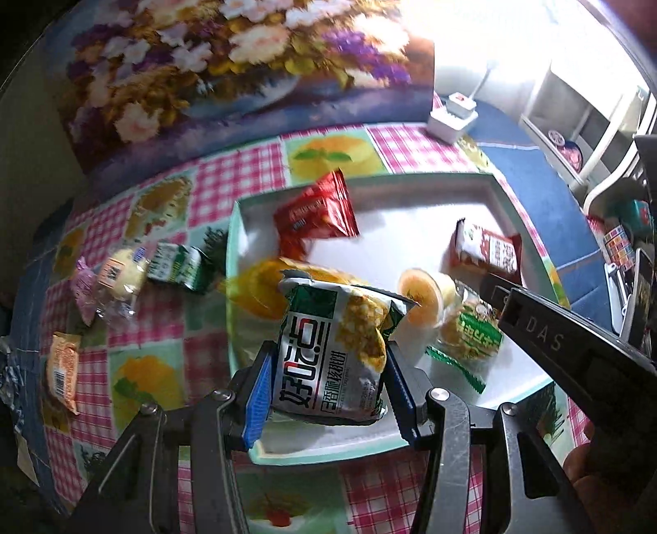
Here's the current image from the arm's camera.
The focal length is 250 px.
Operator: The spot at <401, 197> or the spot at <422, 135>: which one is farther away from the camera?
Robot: The spot at <422, 135>
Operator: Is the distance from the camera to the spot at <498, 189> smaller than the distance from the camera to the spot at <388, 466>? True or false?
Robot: False
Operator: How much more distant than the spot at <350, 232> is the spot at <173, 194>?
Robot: 10.3 cm
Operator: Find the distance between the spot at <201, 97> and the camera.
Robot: 23.9 cm
